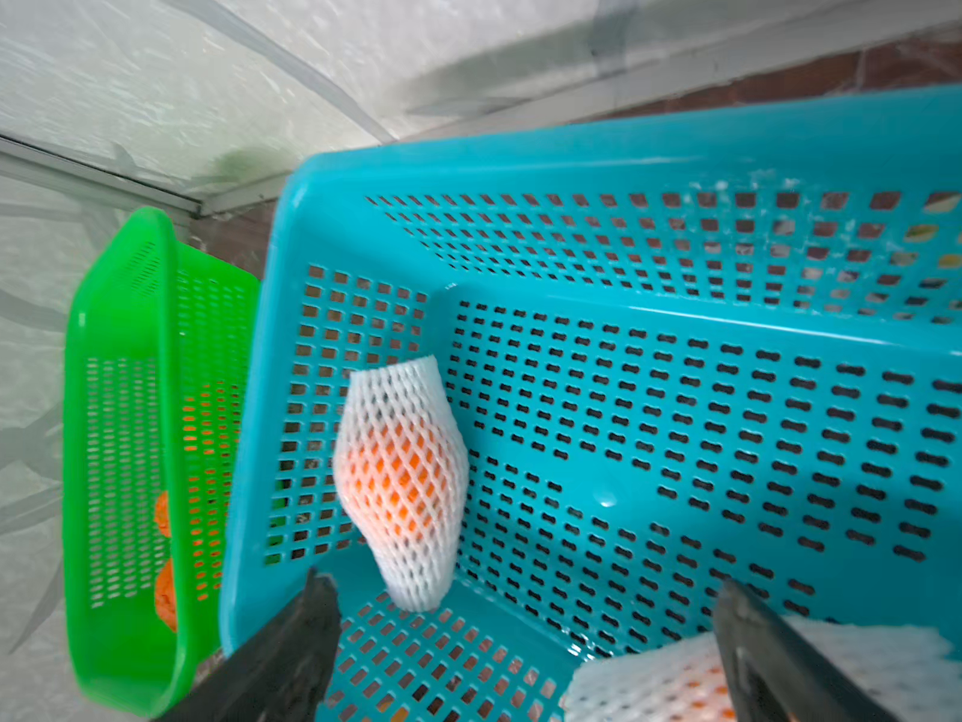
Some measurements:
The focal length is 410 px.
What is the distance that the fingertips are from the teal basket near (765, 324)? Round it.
~16 cm
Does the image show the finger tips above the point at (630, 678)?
yes
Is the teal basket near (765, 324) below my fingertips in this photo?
no
